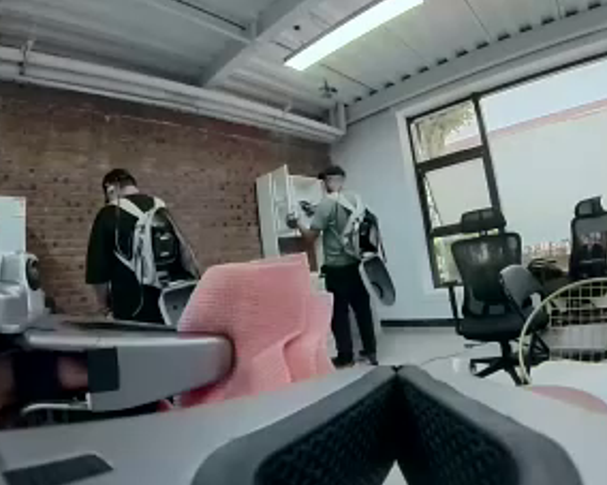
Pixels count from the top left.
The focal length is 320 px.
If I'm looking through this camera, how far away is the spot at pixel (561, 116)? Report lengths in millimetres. around 2364 millimetres
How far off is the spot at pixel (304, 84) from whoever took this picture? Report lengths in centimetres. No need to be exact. around 342 centimetres
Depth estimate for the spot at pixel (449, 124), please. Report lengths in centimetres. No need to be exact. around 333 centimetres
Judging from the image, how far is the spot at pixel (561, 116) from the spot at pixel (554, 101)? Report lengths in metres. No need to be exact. around 0.18 metres
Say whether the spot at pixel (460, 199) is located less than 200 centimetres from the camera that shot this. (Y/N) N
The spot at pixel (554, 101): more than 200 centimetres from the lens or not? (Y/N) Y
